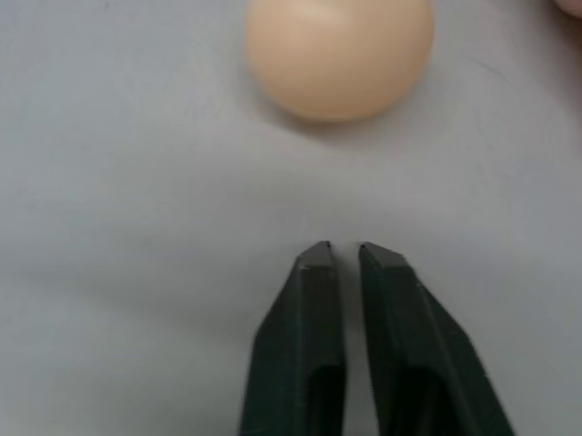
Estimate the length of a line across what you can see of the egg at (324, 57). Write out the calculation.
Real span ≈ 4.1 cm
Opposite edges: (247, 57), (427, 57)
Span in pixels = 427 − 247 = 180 px
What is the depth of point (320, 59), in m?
0.08
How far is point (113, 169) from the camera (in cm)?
9.7
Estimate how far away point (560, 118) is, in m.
0.11
